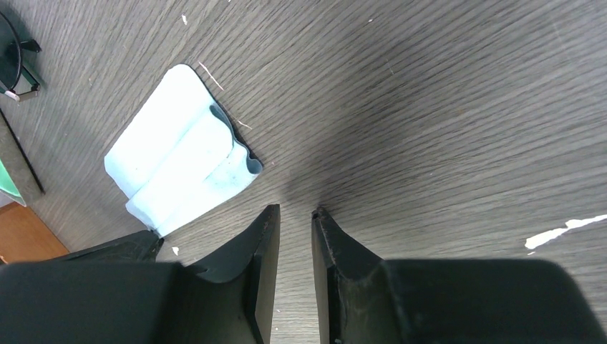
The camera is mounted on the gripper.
Query: Could you work out how far sideways the hand must move to line up with the pale blue cloth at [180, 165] in centimetres?
Result: 6.6 centimetres left
Query: Could you work out how far sideways the hand must move to line up with the white scratch at [545, 236] in centimetres?
Result: 8.8 centimetres right
Query: What is the depth value of the white scratch at [545, 236] in centimetres?
Result: 10.6 centimetres
Query: Report the distance the pale blue cloth lies ahead of the fingertips along the gripper's heading. (Unit: centimetres)
Result: 3.7 centimetres
